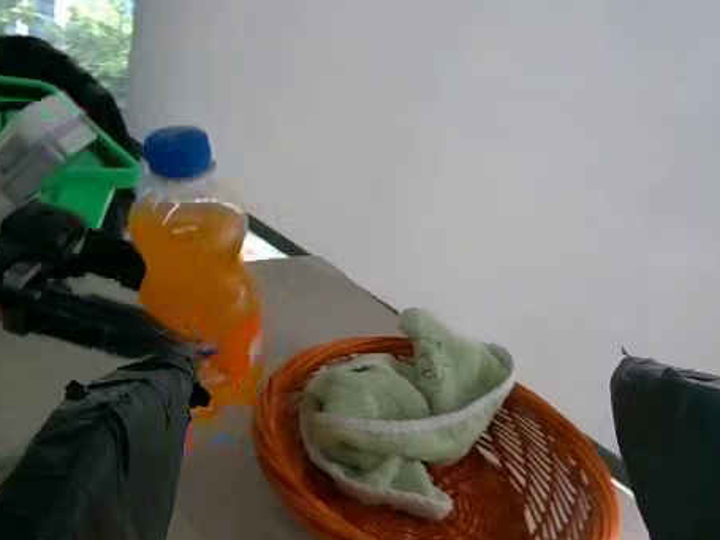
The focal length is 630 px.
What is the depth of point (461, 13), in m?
0.770
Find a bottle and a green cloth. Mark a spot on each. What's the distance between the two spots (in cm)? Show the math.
Bottle: at (181, 298), depth ≈ 30.7 cm
Green cloth: at (374, 423), depth ≈ 45.0 cm
Difference across the image ≈ 13.2 cm
Depth difference = 45.0 - 30.7 = 14.3 cm
Total distance = sqrt(difference across the image^2 + depth difference^2) = sqrt(13.2^2 + 14.3^2) = 19.5 cm
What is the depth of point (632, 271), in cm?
69.5
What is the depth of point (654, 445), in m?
0.087
